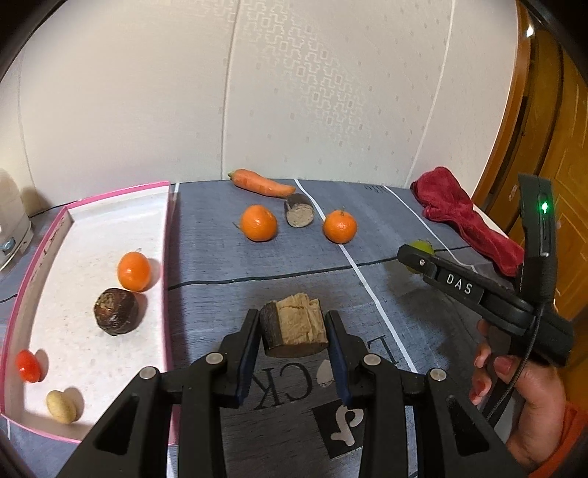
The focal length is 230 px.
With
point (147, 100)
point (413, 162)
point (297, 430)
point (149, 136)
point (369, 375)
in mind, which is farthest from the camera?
point (413, 162)

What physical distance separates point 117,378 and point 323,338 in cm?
15.4

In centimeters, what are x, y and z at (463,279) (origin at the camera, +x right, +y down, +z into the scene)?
(10.5, 1.4, 10.7)

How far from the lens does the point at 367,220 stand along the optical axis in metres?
0.315

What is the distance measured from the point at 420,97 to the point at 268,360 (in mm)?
500

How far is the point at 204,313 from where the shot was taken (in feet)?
0.559

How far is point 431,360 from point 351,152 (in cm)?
35.4

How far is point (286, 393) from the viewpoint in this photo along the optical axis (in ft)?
0.445

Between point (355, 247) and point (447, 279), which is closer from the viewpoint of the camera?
point (447, 279)

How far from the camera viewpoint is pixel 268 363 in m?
0.151

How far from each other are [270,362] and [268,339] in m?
0.067

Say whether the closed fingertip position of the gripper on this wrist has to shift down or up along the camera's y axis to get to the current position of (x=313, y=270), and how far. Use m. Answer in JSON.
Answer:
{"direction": "up", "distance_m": 0.020}

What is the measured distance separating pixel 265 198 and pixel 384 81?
29.9cm

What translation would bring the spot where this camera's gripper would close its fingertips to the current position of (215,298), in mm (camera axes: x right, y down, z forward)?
(-65, 2, 53)

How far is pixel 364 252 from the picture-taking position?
0.262m

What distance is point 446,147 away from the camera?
0.408m

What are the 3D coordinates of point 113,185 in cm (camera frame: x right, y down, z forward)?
(-29.6, -11.8, 27.4)

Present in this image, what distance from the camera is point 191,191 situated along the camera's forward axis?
12.00 inches

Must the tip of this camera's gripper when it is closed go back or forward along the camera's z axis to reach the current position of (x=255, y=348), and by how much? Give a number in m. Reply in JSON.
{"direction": "back", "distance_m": 0.036}

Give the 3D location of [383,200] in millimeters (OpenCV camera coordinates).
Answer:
(168, -101, 379)

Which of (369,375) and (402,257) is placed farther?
(402,257)

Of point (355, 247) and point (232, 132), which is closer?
point (355, 247)

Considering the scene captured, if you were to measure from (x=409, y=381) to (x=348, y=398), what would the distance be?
0.080 ft

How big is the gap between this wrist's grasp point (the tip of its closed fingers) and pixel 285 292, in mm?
71

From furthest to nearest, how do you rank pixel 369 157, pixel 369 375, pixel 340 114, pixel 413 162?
pixel 413 162
pixel 369 157
pixel 340 114
pixel 369 375

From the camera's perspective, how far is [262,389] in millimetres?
135

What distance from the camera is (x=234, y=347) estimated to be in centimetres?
8.4
